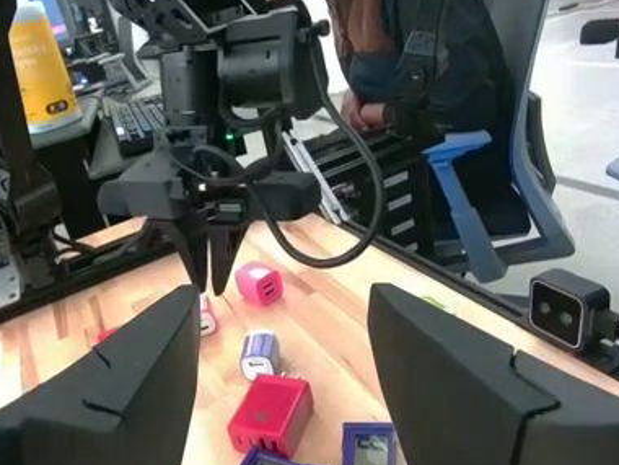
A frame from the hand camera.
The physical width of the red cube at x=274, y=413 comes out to 48 mm.
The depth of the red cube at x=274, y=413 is 379 mm.
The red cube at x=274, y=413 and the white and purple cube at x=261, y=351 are 74 mm apart.
